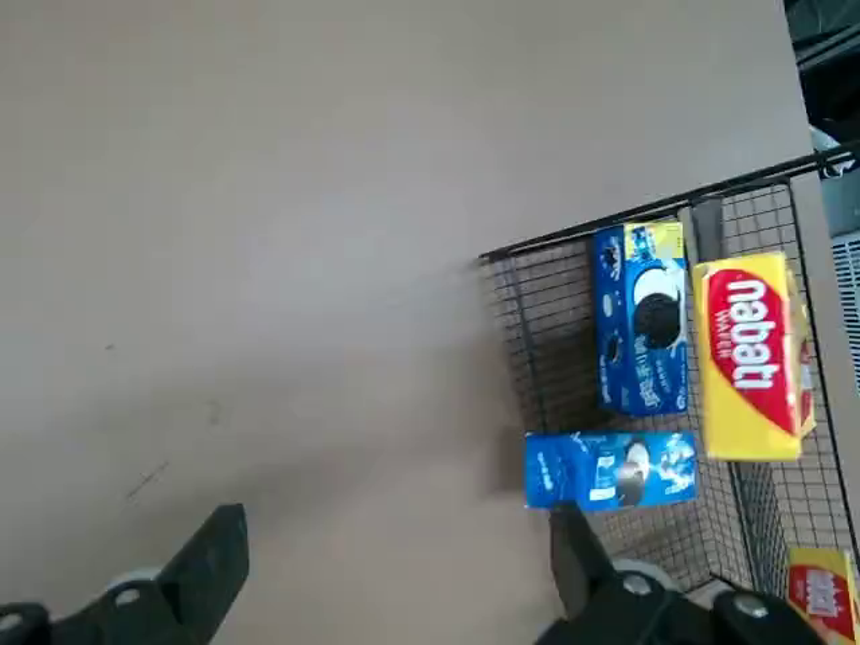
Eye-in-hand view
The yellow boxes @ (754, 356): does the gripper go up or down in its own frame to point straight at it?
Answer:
up
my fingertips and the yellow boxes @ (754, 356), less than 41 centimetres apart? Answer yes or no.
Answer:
yes
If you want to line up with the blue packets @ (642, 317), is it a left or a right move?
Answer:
right
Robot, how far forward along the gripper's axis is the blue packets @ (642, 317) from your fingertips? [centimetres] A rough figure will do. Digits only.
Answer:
31
